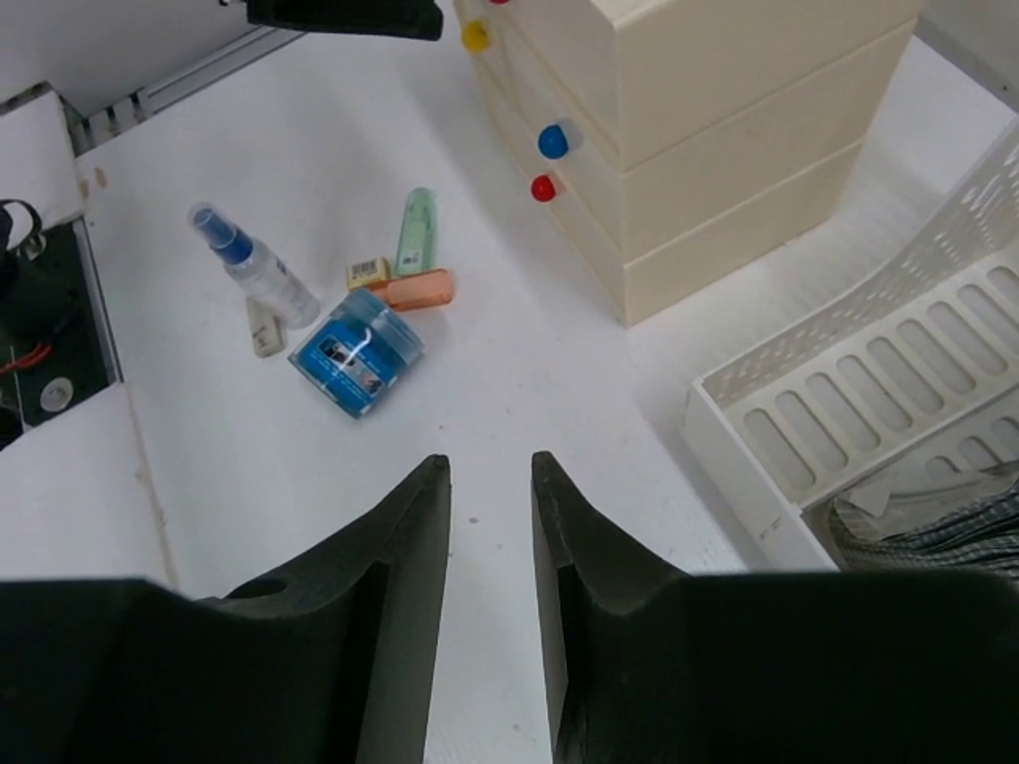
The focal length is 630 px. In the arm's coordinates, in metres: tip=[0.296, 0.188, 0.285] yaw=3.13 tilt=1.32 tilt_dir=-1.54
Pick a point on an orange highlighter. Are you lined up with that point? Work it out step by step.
Orange highlighter: at (425, 290)
Going straight down, the gripper lands at: (570, 599)
Gap right in the picture ~ -0.097 m
Gap up in the picture ~ 0.222 m
Picture right, in the arm's axes = (cos(yaw), sin(yaw)) = (cos(3.13), sin(3.13)) = (-1.000, 0.012)
Picture up, in the arm's axes = (-sin(yaw), cos(yaw)) = (-0.012, -1.000)
Move = gap right * picture right + gap up * picture up = -0.097 * (-1.000, 0.012) + 0.222 * (-0.012, -1.000) = (0.094, -0.223) m
New position = tip + move = (0.296, 0.188) + (0.094, -0.223) = (0.390, -0.035) m
Distance to move = sqrt(0.094**2 + (-0.223)**2) = 0.242 m
Lined up (within 0.02 m)? 0.242 >= 0.02, so no
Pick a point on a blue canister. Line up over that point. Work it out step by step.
Blue canister: at (355, 357)
Going straight down, the gripper lands at: (570, 599)
Gap right in the picture ~ -0.128 m
Gap up in the picture ~ 0.146 m
Picture right, in the arm's axes = (cos(yaw), sin(yaw)) = (cos(3.13), sin(3.13)) = (-1.000, 0.012)
Picture up, in the arm's axes = (-sin(yaw), cos(yaw)) = (-0.012, -1.000)
Move = gap right * picture right + gap up * picture up = -0.128 * (-1.000, 0.012) + 0.146 * (-0.012, -1.000) = (0.126, -0.148) m
New position = tip + move = (0.296, 0.188) + (0.126, -0.148) = (0.422, 0.040) m
Distance to move = sqrt(0.126**2 + (-0.148)**2) = 0.194 m
Lined up already (within 0.02 m)? 0.194 >= 0.02, so no
